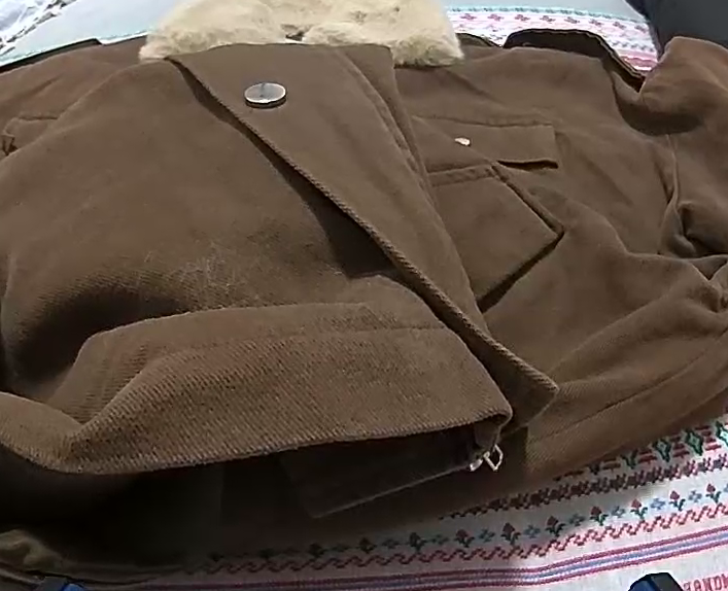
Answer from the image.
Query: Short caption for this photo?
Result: Brown jacket on patterned cloth
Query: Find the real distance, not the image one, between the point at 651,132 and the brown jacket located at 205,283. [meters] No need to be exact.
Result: 0.35
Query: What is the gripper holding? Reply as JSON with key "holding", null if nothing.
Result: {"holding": null}
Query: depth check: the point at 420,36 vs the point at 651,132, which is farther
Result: point at 420,36
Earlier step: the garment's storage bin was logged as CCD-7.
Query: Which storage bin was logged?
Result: CCD-7
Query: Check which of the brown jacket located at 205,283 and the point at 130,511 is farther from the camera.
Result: brown jacket located at 205,283
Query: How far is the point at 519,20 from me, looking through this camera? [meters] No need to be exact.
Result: 0.62
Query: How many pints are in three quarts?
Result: There are six pints in three quarts.
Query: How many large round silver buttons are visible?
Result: One
